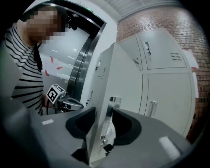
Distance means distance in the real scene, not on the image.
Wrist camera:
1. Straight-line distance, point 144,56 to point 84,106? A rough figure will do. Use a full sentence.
The segment joining point 144,56 and point 84,106 has a length of 82 centimetres.
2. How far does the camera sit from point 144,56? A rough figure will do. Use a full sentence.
By my estimate, point 144,56 is 26 centimetres from the camera.
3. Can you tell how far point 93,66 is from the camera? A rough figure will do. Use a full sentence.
From the lens, point 93,66 is about 73 centimetres away.
